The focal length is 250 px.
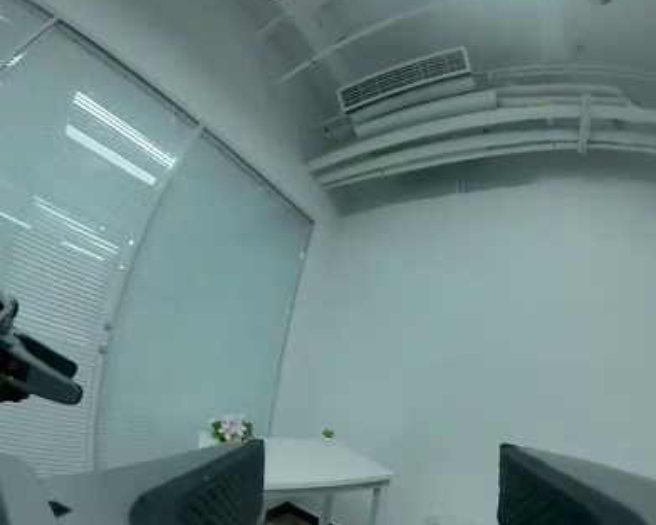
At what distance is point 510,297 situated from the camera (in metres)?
1.248

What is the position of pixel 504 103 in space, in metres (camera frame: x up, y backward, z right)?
(1.079, -1.303, 1.042)

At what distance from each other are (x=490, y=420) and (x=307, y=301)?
152.9 centimetres

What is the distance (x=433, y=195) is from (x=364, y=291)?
3.147 feet

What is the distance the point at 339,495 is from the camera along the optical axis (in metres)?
1.250

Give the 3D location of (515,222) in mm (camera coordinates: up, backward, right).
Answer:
(329, -1444, 1237)

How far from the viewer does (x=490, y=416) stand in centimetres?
100.3

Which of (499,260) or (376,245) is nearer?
(499,260)

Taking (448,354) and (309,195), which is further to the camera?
(309,195)

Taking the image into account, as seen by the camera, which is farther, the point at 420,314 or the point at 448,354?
the point at 420,314

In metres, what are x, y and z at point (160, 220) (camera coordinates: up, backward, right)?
(0.240, -1.244, -0.856)

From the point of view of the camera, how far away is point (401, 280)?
1753 mm

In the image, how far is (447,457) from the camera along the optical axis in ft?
3.364

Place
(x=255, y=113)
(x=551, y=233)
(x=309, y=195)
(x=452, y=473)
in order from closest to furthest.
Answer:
(x=452, y=473), (x=551, y=233), (x=255, y=113), (x=309, y=195)

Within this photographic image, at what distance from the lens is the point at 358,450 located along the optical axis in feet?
4.406

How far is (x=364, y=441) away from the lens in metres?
1.348

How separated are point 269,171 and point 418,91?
1.128 meters

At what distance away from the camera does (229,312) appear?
147.9cm

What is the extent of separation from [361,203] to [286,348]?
1.456 meters

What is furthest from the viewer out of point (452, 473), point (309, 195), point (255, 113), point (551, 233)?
point (309, 195)

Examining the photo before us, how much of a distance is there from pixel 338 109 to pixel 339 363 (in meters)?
2.271

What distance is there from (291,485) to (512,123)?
92.07 inches

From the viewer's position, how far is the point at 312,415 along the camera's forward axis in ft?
5.453
